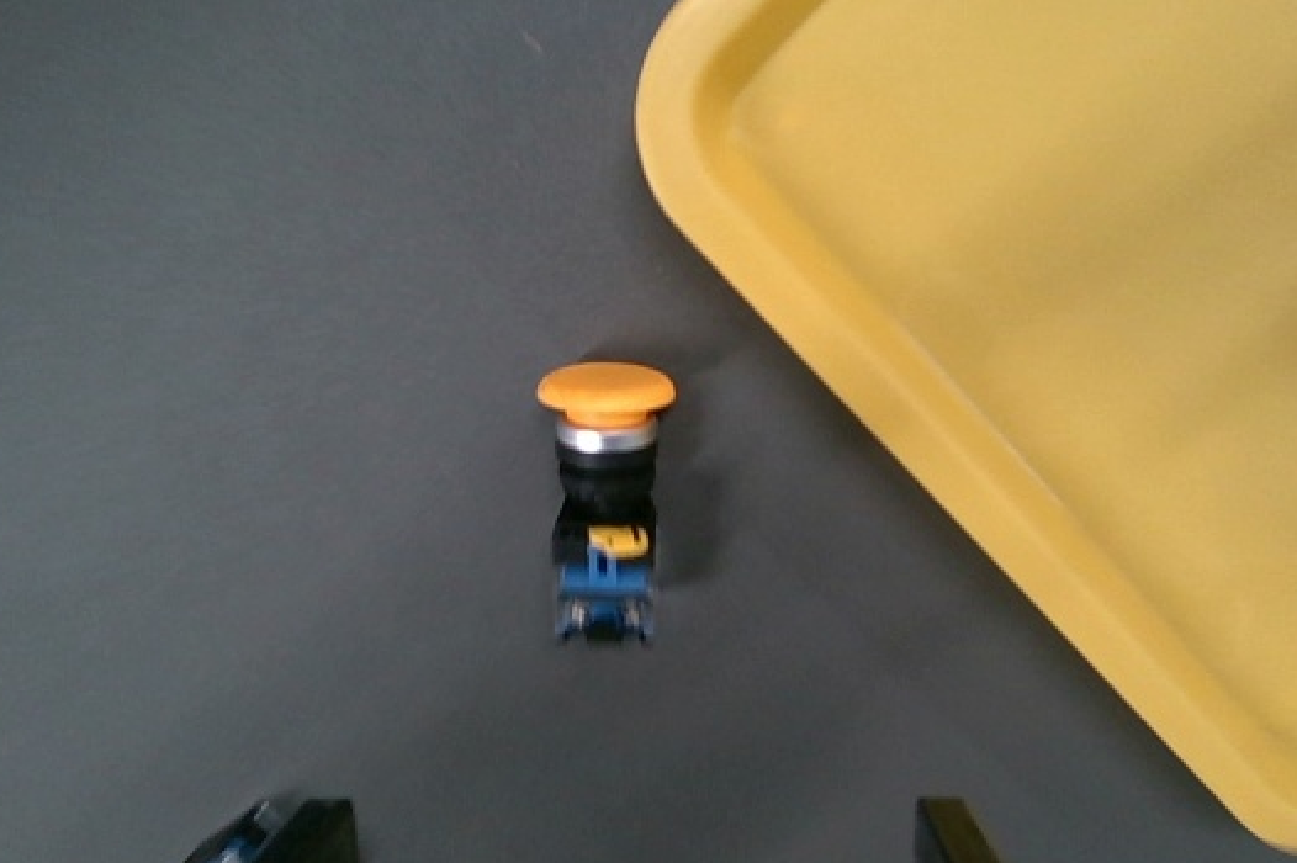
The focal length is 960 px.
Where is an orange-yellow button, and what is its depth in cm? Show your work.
Pixel: (593, 393)
Opposite edges: (538, 395), (674, 395)
Size in pixels = 674 - 538 = 136 px
Physical size ≈ 3.6 cm
Distance = focal length * physical size / size in pixels = 960 * 3.6 / 136 = 25.4 cm
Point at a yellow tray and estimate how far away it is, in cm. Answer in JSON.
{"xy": [1086, 183], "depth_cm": 26.7}
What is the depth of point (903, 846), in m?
0.341
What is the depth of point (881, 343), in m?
0.275
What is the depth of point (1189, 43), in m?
0.255
